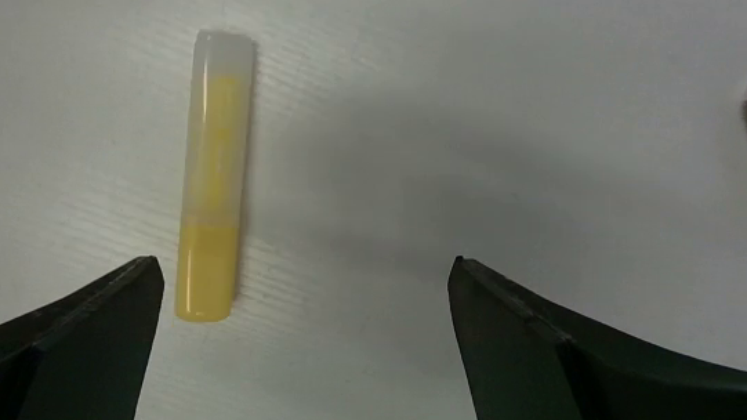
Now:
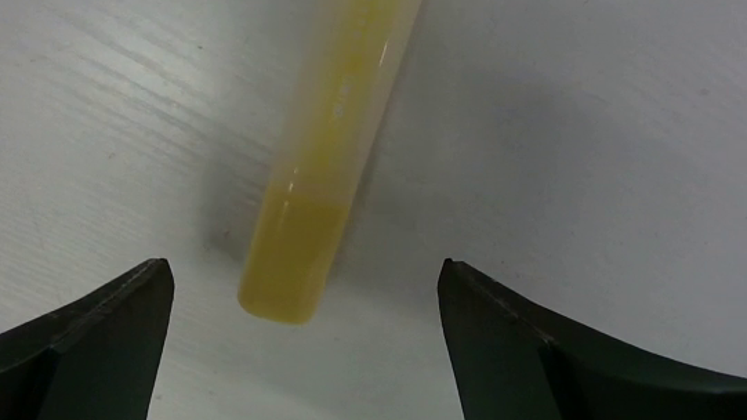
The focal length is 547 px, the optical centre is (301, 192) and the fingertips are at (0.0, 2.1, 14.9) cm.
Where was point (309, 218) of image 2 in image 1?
[214, 239]
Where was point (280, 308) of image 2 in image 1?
[204, 309]
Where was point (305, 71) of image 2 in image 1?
[191, 144]
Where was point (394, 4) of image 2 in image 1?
[234, 98]
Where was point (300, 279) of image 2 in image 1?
[214, 285]
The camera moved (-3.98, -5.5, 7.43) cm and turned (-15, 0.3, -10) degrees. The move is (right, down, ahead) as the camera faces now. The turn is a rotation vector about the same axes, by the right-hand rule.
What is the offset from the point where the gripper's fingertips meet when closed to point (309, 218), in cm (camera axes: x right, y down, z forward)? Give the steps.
In image 1: (214, 239)
Lens distortion: small
Without the rotation = (214, 239) rotated by (15, -0.3, 10) degrees = (215, 79)
Disparity in y = 79 − 218 = -139 px
Pixels from centre = 79 − 192 = -113 px
Depth = (focal length × move down − pixels from centre × move ahead) ÷ disparity = (547 × (-5.5) − (-113) × 7.43) ÷ (-139) = (-3008.5 − (-839.59)) ÷ (-139) = -2168.91 ÷ (-139) = 15.6 cm
Right of the camera = (x − centre x) × depth ÷ focal length = (309 − 301) × 15.6 ÷ 547 = 0.2 cm
Down from the camera = (y − centre y) × depth ÷ focal length = (218 − 192) × 15.6 ÷ 547 = 0.7 cm
From the fingertips = (right, down, depth) − fingertips = (0.2, 0.7, 15.6) − (0.0, 2.1, 14.9) = (0.2, -1.4, 0.7) cm
Between the fingers? maybe
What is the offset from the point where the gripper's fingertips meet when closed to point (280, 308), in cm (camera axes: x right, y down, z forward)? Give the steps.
In image 1: (204, 309)
Lens distortion: small
Without the rotation = (204, 309) rotated by (15, -0.3, 10) degrees = (197, 146)
Disparity in y = 146 − 308 = -162 px
Pixels from centre = 146 − 192 = -46 px
Depth = (focal length × move down − pixels from centre × move ahead) ÷ disparity = (547 × (-5.5) − (-46) × 7.43) ÷ (-162) = (-3008.5 − (-341.78)) ÷ (-162) = -2666.72 ÷ (-162) = 16.5 cm
Right of the camera = (x − centre x) × depth ÷ focal length = (280 − 301) × 16.5 ÷ 547 = -0.6 cm
Down from the camera = (y − centre y) × depth ÷ focal length = (308 − 192) × 16.5 ÷ 547 = 3.5 cm
From the fingertips = (right, down, depth) − fingertips = (-0.6, 3.5, 16.5) − (0.0, 2.1, 14.9) = (-0.6, 1.4, 1.6) cm
Between the fingers? no
